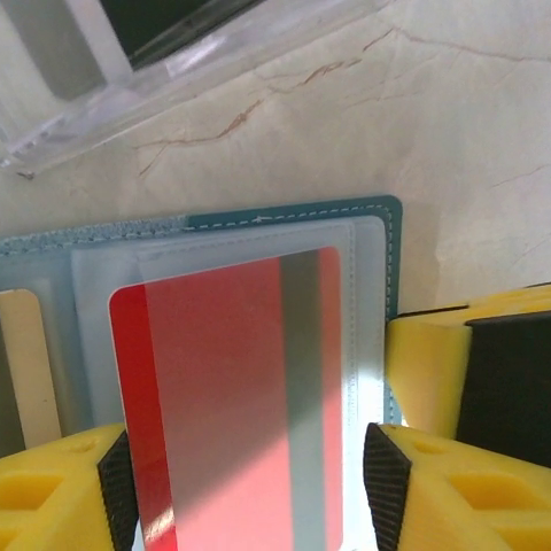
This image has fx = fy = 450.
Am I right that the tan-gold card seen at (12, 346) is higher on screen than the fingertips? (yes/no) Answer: Yes.
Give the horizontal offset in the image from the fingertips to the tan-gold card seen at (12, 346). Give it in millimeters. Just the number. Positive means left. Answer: 47
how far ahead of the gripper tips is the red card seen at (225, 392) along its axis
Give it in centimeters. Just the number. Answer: 0.7
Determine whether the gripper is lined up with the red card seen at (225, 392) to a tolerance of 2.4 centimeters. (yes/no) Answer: Yes.
